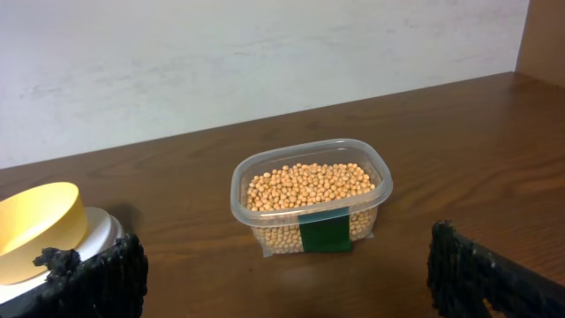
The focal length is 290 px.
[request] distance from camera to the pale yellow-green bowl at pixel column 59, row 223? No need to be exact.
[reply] It's 28 centimetres away.
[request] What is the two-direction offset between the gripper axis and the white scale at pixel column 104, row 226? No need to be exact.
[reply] To line the gripper up with the white scale at pixel column 104, row 226 in its own frame, it should move 21 centimetres left and 14 centimetres down.
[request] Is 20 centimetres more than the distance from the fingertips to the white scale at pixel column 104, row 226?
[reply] No
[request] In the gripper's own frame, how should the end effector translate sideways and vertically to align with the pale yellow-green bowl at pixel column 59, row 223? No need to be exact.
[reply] Move the gripper 22 centimetres left and 11 centimetres down.
